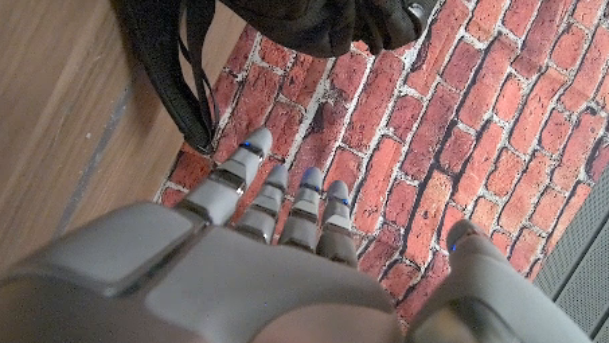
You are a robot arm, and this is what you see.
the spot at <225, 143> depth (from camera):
22.0 inches
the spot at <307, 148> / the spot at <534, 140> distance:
20.0 inches
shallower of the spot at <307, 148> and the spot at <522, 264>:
the spot at <307, 148>
